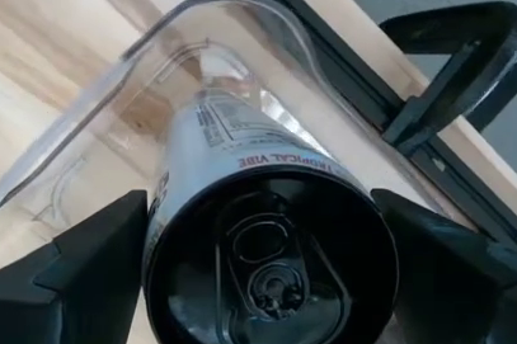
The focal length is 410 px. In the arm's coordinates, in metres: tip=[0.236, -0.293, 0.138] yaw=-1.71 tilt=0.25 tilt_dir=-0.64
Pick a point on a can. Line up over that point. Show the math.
Can: pixel (269, 263)
Going straight down, the gripper lands at: (257, 209)
Gap right in the image: about -0.003 m
Gap up in the image: about -0.003 m
Image right, in the arm's axes = (cos(yaw), sin(yaw)) = (cos(-1.71), sin(-1.71)) = (-0.139, -0.990)
Image up, in the arm's axes = (-sin(yaw), cos(yaw)) = (0.990, -0.139)
Move = gap right * image right + gap up * image up = -0.003 * (-0.139, -0.990) + (-0.003) * (0.990, -0.139) = (-0.003, 0.003) m
New position = tip + move = (0.236, -0.293) + (-0.003, 0.003) = (0.233, -0.290) m
Length of the move = sqrt((-0.003)^2 + 0.003^2) = 0.004 m
Lined up already (within 0.02 m)? 0.004 < 0.02, so yes
